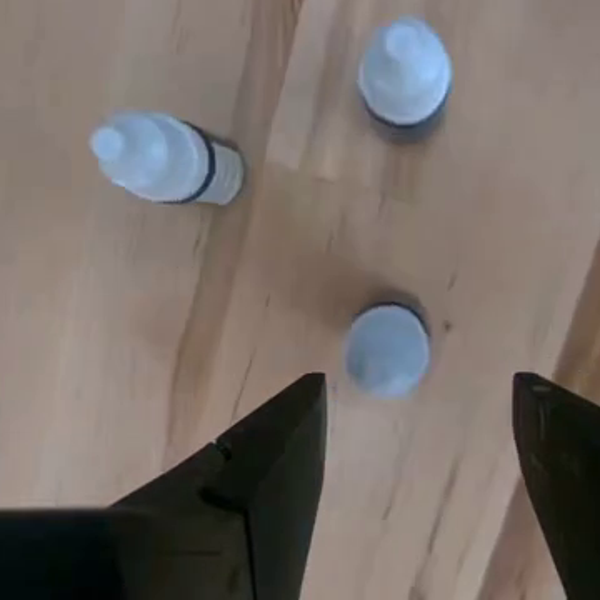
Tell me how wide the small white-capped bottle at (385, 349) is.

About 0.7 in.

